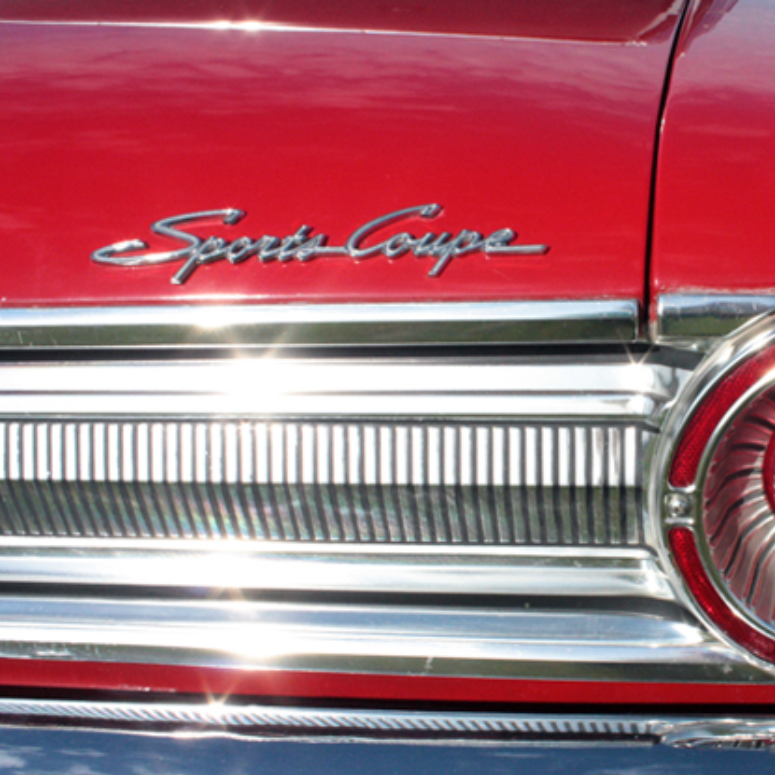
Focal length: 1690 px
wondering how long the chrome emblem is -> 20.9cm
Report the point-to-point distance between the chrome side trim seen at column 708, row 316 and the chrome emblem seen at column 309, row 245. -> 18.8cm
